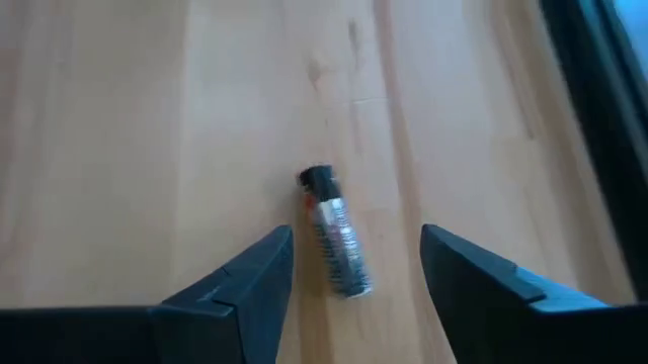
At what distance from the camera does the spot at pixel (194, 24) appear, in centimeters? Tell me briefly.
Maybe 14.2 centimeters.
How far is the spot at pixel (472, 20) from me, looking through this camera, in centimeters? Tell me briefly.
It's roughly 16.4 centimeters from the lens.
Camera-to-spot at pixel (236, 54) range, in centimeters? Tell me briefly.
Depth: 14.1 centimeters.
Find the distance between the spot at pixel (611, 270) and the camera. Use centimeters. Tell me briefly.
The depth is 13.6 centimeters.
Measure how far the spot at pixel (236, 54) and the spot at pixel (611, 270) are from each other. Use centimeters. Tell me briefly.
It's about 18.3 centimeters.
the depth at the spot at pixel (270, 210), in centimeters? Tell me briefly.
The depth is 12.4 centimeters.
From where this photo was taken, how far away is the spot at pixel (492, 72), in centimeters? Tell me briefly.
15.7 centimeters or so.
